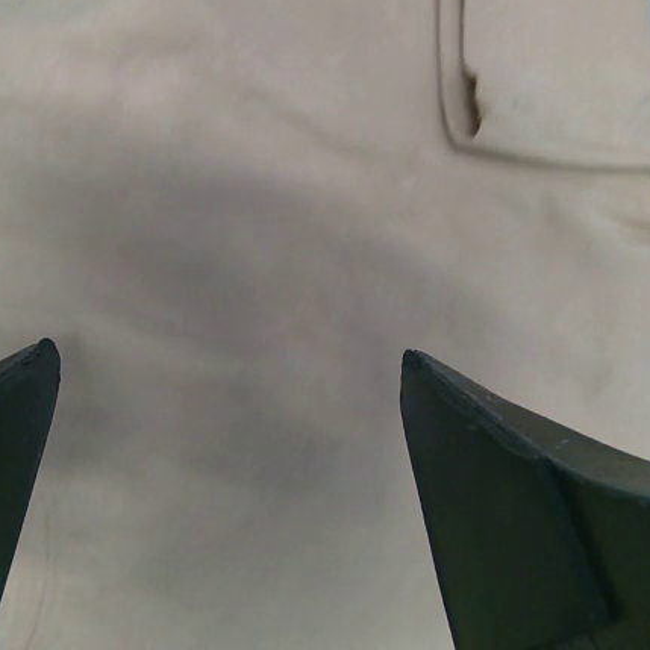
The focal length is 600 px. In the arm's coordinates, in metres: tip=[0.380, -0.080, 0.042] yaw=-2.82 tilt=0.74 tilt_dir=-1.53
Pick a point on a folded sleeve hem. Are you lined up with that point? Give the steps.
Folded sleeve hem: at (481, 90)
Going straight down, the gripper lands at: (207, 332)
Offset right in the picture ≈ 0.083 m
Offset up in the picture ≈ 0.072 m
Picture right, in the arm's axes = (cos(yaw), sin(yaw)) = (cos(-2.82), sin(-2.82)) = (-0.949, -0.316)
Picture up, in the arm's axes = (-sin(yaw), cos(yaw)) = (0.316, -0.949)
Move = offset right × picture right + offset up × picture up = 0.083 × (-0.949, -0.316) + 0.072 × (0.316, -0.949) = (-0.056, -0.095) m
Goal = tip + move = (0.380, -0.080) + (-0.056, -0.095) = (0.324, -0.175) m
Length of the move = √((-0.056)² + (-0.095)²) = 0.110 m
Lined up (within 0.02 m)? 0.110 ≥ 0.02, so no
